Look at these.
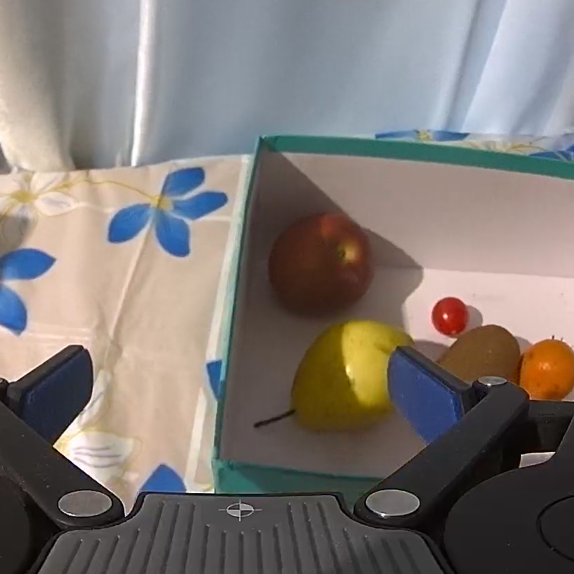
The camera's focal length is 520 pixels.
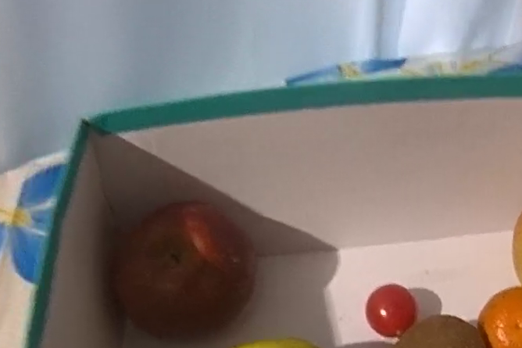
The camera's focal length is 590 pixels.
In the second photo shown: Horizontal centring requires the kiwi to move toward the left.
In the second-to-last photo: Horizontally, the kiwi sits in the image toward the right.
